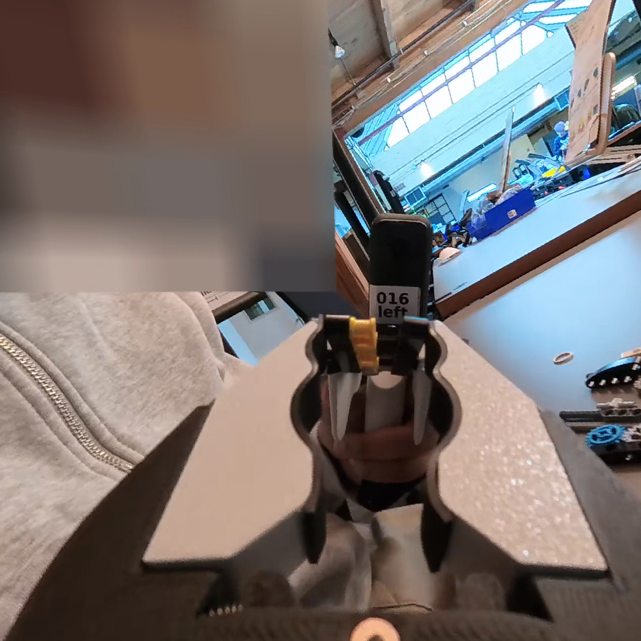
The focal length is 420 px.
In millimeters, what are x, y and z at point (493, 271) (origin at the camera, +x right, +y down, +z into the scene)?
(349, -92, 795)

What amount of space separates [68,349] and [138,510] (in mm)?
205

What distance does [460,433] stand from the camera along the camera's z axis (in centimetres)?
8.1

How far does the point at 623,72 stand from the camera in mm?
4674

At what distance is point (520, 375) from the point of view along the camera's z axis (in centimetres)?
35.5

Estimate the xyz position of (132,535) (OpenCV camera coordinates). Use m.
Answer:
(-0.029, 0.035, 0.068)

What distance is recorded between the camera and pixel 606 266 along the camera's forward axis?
507 mm

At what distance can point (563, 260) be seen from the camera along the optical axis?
0.675 m

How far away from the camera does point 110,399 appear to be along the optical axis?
0.817ft

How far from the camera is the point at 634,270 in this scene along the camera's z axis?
427mm

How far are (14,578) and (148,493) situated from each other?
127 mm

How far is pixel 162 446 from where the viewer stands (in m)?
0.086

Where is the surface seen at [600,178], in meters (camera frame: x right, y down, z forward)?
(0.986, -0.489, 1.376)

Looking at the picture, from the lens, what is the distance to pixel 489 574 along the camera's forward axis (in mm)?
60
